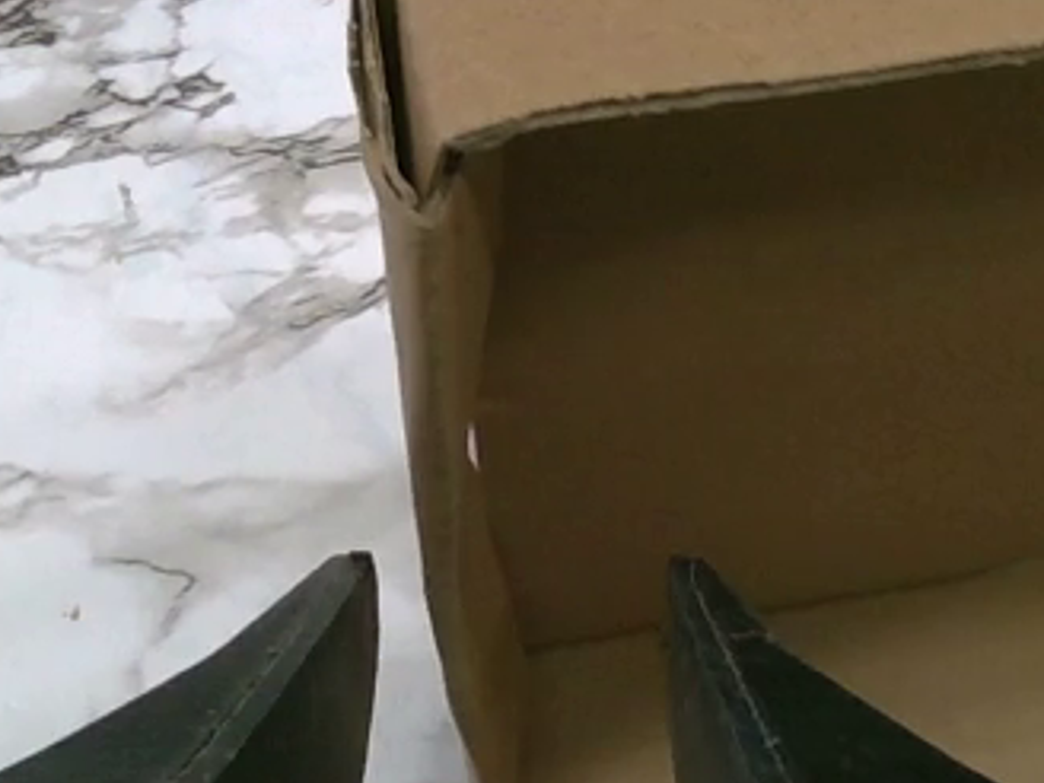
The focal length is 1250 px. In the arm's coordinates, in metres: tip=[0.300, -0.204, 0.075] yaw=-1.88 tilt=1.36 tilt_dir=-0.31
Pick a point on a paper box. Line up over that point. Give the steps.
Paper box: at (978, 323)
Where the gripper would land: (518, 589)
Offset right in the image ≈ 0.054 m
Offset up in the image ≈ 0.026 m
Image right, in the arm's axes = (cos(yaw), sin(yaw)) = (cos(-1.88), sin(-1.88)) = (-0.304, -0.953)
Image up, in the arm's axes = (-sin(yaw), cos(yaw)) = (0.953, -0.304)
Move = offset right × image right + offset up × image up = 0.054 × (-0.304, -0.953) + 0.026 × (0.953, -0.304) = (0.008, -0.059) m
Goal = tip + move = (0.300, -0.204) + (0.008, -0.059) = (0.308, -0.263) m
Length of the move = √(0.008² + (-0.059)²) = 0.060 m
Lined up to begin with (within 0.02 m)? 0.060 ≥ 0.02, so no
